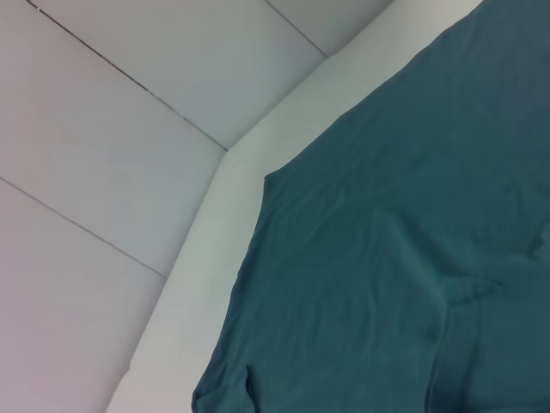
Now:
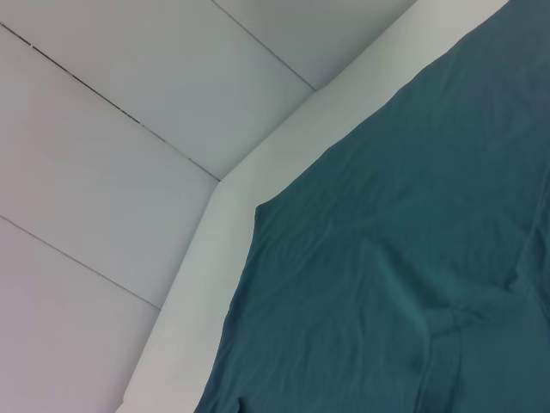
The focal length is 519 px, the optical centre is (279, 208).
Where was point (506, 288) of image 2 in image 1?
[530, 255]
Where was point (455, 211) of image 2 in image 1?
[475, 178]
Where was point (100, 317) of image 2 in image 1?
[107, 285]
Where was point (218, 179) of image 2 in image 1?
[226, 149]
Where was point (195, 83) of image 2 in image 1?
[203, 49]
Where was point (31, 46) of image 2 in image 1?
[37, 8]
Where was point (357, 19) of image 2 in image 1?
out of view
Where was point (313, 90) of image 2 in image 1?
[325, 57]
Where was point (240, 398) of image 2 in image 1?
[248, 365]
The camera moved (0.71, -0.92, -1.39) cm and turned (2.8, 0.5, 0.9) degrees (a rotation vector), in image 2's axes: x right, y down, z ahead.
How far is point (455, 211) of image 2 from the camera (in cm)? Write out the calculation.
In image 1: (475, 178)
Lens distortion: small
With the camera's turn undone = (475, 178) rotated by (-2.8, -0.5, -0.9) degrees = (469, 200)
Shift in x = 469 − 455 = 14 px
Pixels from centre = 469 − 279 = 190 px
Depth = (focal length × move right − pixels from centre × move ahead) ÷ shift = (519 × 0.71 − 190 × (-1.39)) ÷ 14 = (368.49 − (-264.1)) ÷ 14 = 632.59 ÷ 14 = 45.2 cm
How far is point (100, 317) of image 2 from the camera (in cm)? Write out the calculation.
In image 1: (107, 285)
Lens distortion: small
With the camera's turn undone = (107, 285) rotated by (-2.8, -0.5, -0.9) degrees = (102, 314)
Shift in y = 314 − 317 = -3 px, too small to triangulate
Depth by eye ≈ 102.5 cm
